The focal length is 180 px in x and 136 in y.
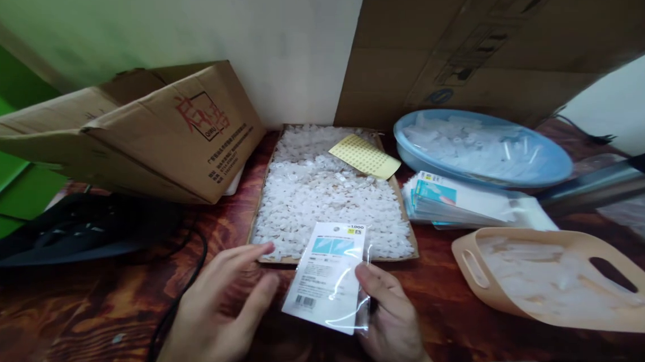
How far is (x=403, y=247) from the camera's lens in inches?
11.85

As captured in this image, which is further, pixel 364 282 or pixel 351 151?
pixel 351 151

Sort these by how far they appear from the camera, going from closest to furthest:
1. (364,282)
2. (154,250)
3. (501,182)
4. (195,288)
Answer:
(195,288)
(364,282)
(154,250)
(501,182)

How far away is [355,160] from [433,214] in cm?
20.8

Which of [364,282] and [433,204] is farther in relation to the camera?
[433,204]

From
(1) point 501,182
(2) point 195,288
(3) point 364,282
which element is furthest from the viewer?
(1) point 501,182

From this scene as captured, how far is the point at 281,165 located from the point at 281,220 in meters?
0.172

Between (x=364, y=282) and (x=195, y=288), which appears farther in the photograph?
(x=364, y=282)

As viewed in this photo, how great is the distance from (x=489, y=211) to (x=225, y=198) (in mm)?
493

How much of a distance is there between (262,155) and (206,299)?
41.6 centimetres

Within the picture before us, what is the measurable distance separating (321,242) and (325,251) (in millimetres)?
17

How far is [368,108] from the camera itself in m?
0.592

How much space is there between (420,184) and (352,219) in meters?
0.152

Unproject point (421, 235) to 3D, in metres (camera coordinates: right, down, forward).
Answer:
(0.185, 0.138, 0.342)

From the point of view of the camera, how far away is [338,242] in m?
0.237

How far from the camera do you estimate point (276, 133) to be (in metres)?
0.520

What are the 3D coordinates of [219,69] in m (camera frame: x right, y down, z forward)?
(-0.174, -0.250, 0.286)

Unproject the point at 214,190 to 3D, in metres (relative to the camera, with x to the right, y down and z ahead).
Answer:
(-0.189, 0.021, 0.292)

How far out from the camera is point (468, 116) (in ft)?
1.729

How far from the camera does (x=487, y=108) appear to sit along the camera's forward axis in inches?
20.99

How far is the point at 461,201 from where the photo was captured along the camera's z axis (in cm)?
32.1

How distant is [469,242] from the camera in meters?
0.286

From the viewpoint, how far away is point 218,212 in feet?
1.094
